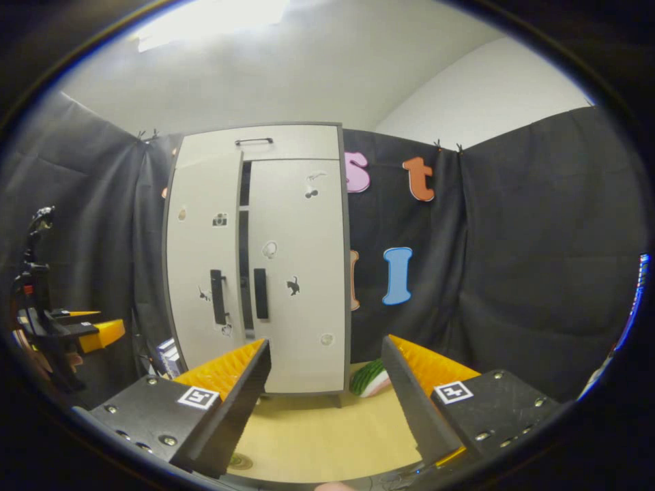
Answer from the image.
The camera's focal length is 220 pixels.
I want the one farther from the camera, the spot at pixel (342, 163) or the spot at pixel (476, 208). Answer in a sentence. -> Of the spot at pixel (342, 163) and the spot at pixel (476, 208), the more distant from the viewpoint is the spot at pixel (476, 208).
Roughly how far is the spot at pixel (476, 208) from the spot at pixel (458, 162) in the actual scene? Answer in a sentence. -> Measured in 3D, the distance from the spot at pixel (476, 208) to the spot at pixel (458, 162) is 372 millimeters.
depth of the spot at pixel (318, 318)
Answer in a sentence. -> The spot at pixel (318, 318) is at a depth of 580 millimeters.
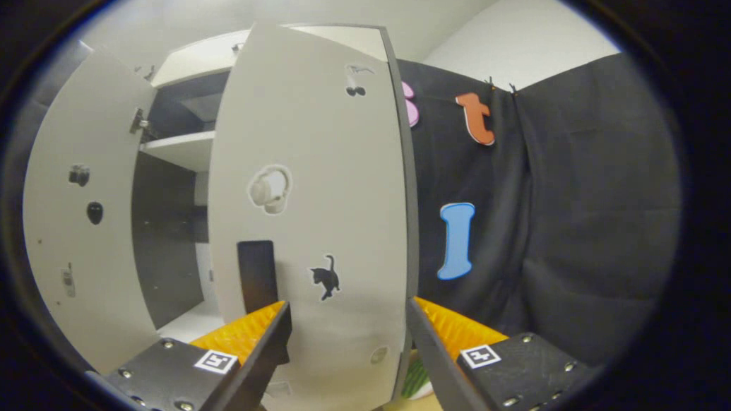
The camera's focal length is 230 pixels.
I want the one farther from the camera, the spot at pixel (485, 251) or the spot at pixel (307, 98). Answer in a sentence. -> Of the spot at pixel (485, 251) and the spot at pixel (307, 98), the more distant from the viewpoint is the spot at pixel (485, 251).
Roughly how far is the spot at pixel (527, 128) from the spot at pixel (335, 187) in the actual scene? Answer in a sentence. -> Measured in 3D, the distance from the spot at pixel (527, 128) to the spot at pixel (335, 187) is 1174 millimeters.
depth of the spot at pixel (247, 368)
Answer in a sentence. -> The spot at pixel (247, 368) is at a depth of 61 millimeters.
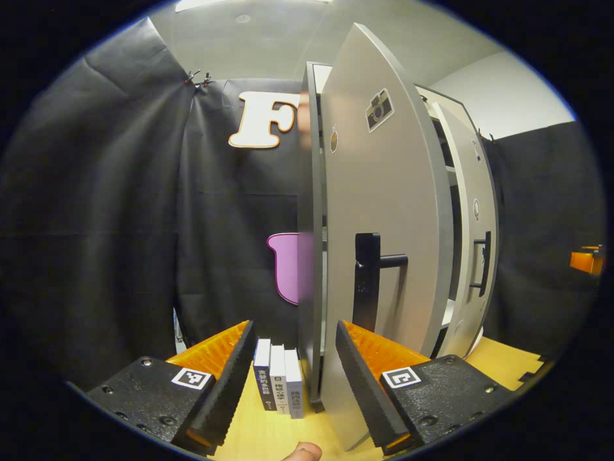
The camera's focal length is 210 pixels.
I want the one farther from the camera, the spot at pixel (203, 254) or the spot at pixel (234, 354). Answer in a sentence. -> Of the spot at pixel (203, 254) and the spot at pixel (234, 354), the more distant from the viewpoint is the spot at pixel (203, 254).
Roughly how far is the spot at pixel (234, 354) from the spot at pixel (292, 289) in the actual scene? Answer in a sentence. -> Measured in 3D, the distance from the spot at pixel (234, 354) to the spot at pixel (292, 289) is 606 millimeters.
depth of the spot at pixel (223, 197)
Answer in a sentence. -> The spot at pixel (223, 197) is at a depth of 629 millimeters.
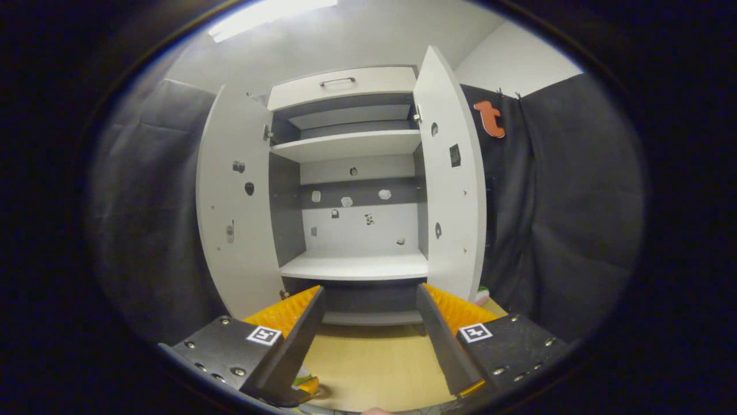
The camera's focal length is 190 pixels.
I want the one farther from the camera, the spot at pixel (392, 83) or the spot at pixel (224, 129). Answer in a sentence. -> Of the spot at pixel (392, 83) and the spot at pixel (224, 129), the more distant from the viewpoint is the spot at pixel (392, 83).
Roughly how far is the spot at pixel (224, 129) from the spot at pixel (388, 79) in the actual scene? Answer in a sentence. -> Measured in 3D, the distance from the spot at pixel (224, 129) to the spot at pixel (388, 79) is 509 millimeters.
depth of the spot at pixel (452, 131)
Answer in a sentence. -> The spot at pixel (452, 131) is at a depth of 269 millimeters.
